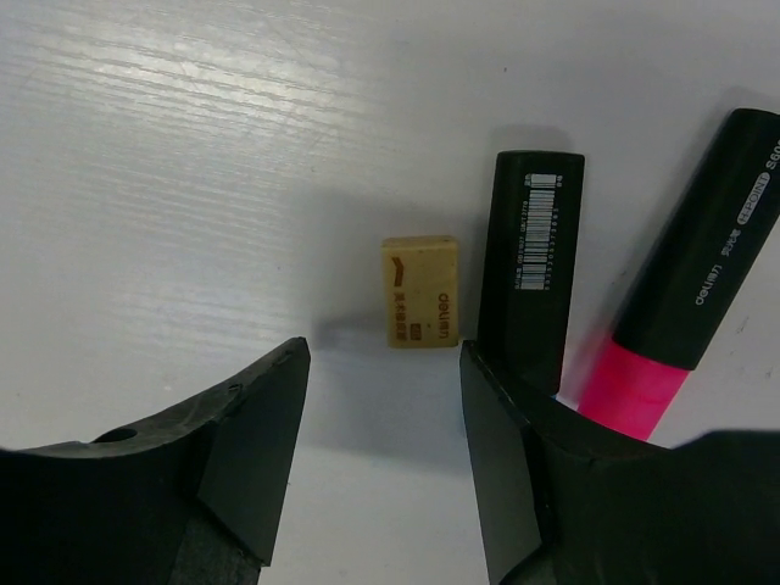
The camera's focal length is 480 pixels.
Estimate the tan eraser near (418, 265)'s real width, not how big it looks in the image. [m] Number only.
0.02
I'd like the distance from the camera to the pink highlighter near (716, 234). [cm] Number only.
13
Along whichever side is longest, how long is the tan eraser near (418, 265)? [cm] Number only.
3
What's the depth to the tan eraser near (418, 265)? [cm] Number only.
14
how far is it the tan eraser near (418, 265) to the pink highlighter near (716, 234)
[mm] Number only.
83
